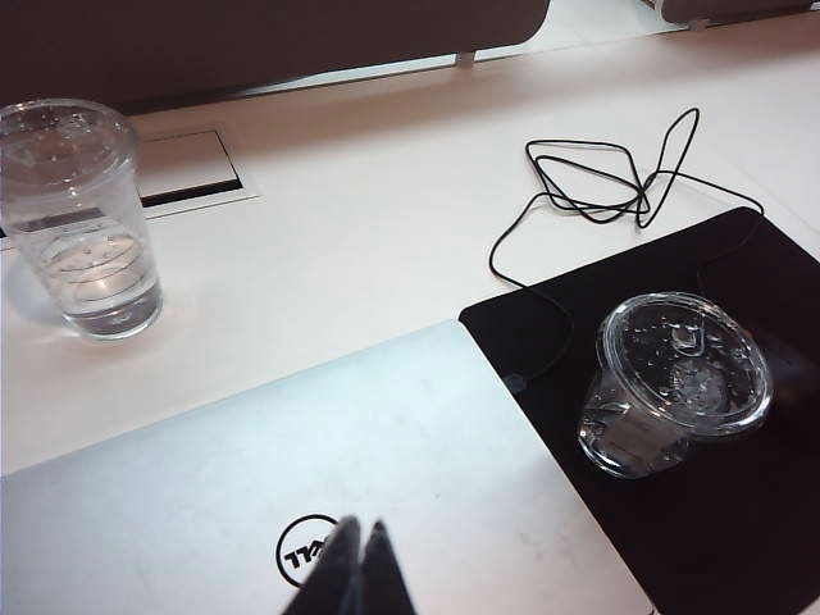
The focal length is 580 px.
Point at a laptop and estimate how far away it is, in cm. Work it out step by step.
Location: (295, 475)
Edge pixels: (26, 469), (557, 469)
Size in the image = 557 - 26 = 531 px
Actual size: about 32.3 cm
Distance from the camera = focal length * actual size / size in the image = 580 * 32.3 / 531 = 35.3 cm
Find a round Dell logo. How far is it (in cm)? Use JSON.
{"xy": [308, 554], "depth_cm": 32.9}
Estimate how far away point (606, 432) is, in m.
0.38
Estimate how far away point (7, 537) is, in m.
0.32
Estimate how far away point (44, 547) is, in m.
0.32
